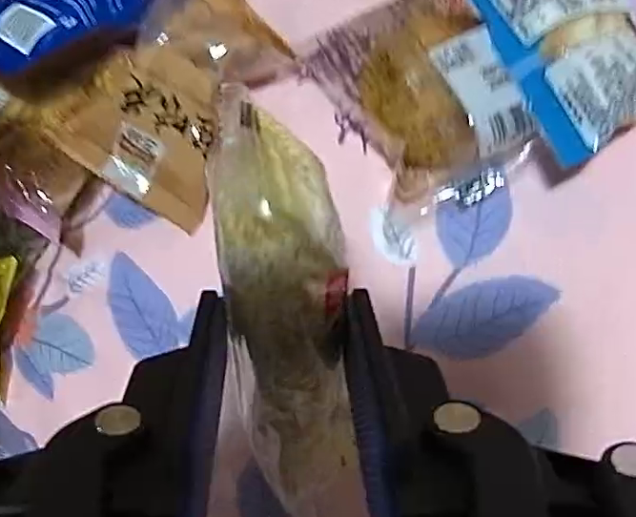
Operator: For this image, determine the depth of the brown paper packet seen at x=143, y=126. I need it in mm.
Robot: 205 mm
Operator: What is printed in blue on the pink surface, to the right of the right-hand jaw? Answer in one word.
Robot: Leaves
Operator: Distance, pixel x=472, y=135 to pixel x=237, y=211 (mm)?
Robot: 96 mm
Operator: what's the real distance the blue-and-white packet seen at x=582, y=61 to the brown paper packet seen at x=143, y=126
I need it in mm.
Robot: 155 mm
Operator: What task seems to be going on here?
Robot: A gripper seems to be picking up or putting down a packaged item.
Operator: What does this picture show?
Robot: A black two-jawed gripper is around a clear-wrapped item, with other packaged goods on a pink surface printed with blue leaves.
Operator: How much distance lies between pixel x=237, y=42 and pixel x=191, y=287, point to point (mm)?
Robot: 93 mm
